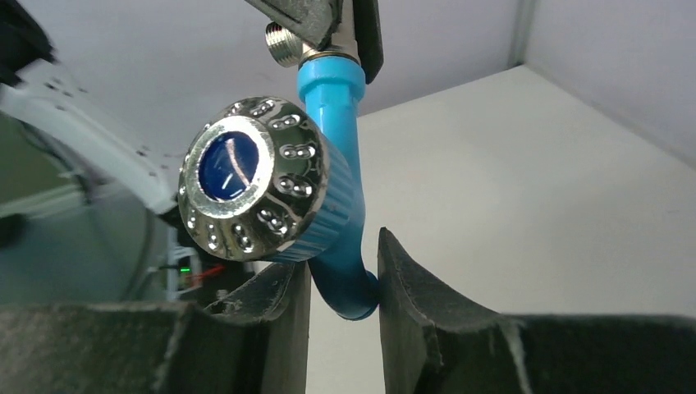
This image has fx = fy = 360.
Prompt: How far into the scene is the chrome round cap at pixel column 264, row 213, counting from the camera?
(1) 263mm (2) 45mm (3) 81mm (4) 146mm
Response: (3)

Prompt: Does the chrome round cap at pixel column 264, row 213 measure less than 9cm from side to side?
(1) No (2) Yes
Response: (2)

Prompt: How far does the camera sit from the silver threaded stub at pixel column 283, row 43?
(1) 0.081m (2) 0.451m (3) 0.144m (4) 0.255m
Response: (3)

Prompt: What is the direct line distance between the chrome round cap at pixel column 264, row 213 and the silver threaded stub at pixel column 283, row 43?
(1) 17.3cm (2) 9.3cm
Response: (2)

